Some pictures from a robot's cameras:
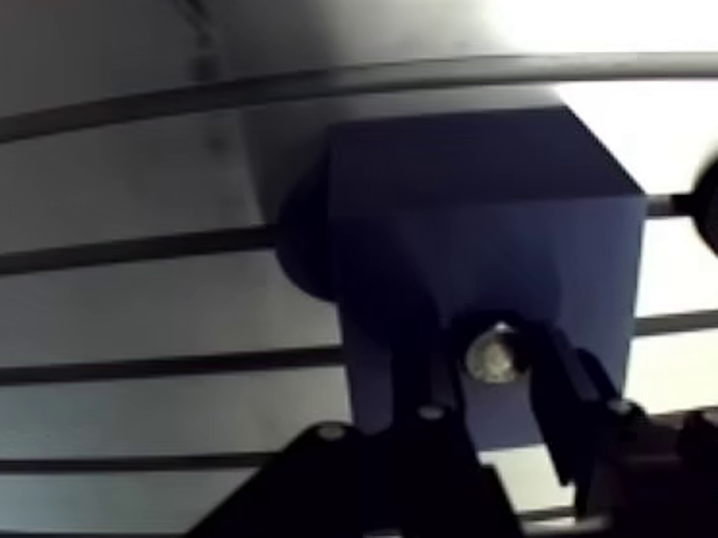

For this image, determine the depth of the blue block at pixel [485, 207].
16.4 centimeters.
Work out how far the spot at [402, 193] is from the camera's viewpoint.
The spot at [402, 193] sits about 17.2 centimeters away.
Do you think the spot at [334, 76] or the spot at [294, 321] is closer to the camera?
It looks like the spot at [334, 76] is nearer.
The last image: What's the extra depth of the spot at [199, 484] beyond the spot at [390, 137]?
Around 9.5 centimeters deeper.
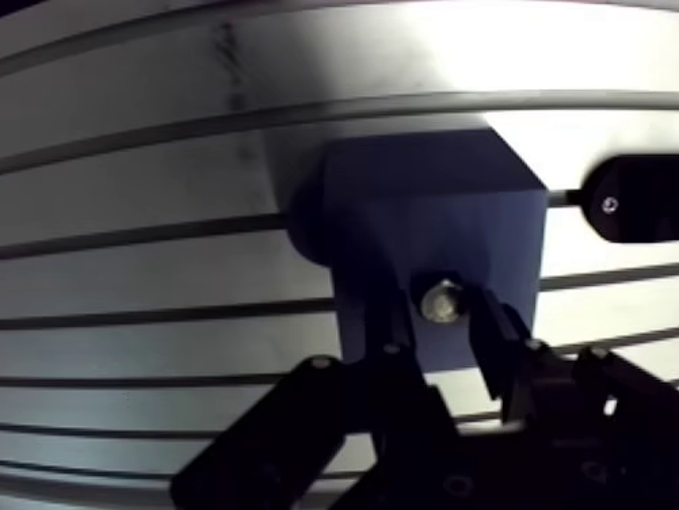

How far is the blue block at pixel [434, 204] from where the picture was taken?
The depth is 16.3 centimeters.
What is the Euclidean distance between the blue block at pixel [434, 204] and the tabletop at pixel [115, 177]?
roughly 15.5 centimeters
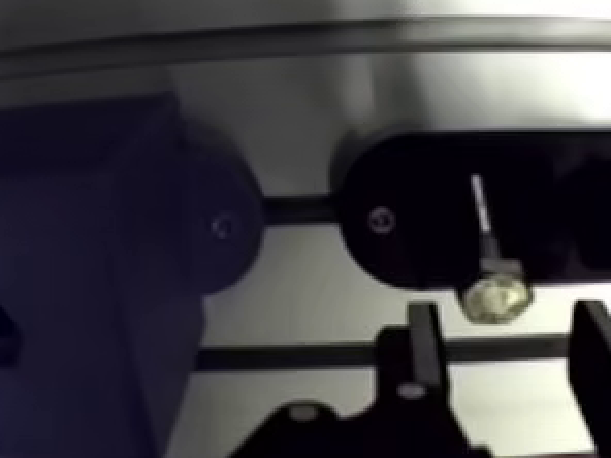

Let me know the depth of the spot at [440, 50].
Its depth is about 21.2 centimeters.
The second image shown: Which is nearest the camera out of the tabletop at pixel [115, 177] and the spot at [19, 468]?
The tabletop at pixel [115, 177] is closer to the camera.
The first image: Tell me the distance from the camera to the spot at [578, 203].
Close to 16.4 centimeters.
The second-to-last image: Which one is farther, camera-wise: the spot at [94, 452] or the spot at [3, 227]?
The farther one is the spot at [94, 452].
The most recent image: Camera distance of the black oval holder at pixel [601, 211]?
19.1 centimeters or so.
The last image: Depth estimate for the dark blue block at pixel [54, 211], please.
Maybe 16.0 centimeters.
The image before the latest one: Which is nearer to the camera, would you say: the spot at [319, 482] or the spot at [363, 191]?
The nearer one is the spot at [363, 191].
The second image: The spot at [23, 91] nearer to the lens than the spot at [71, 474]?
yes
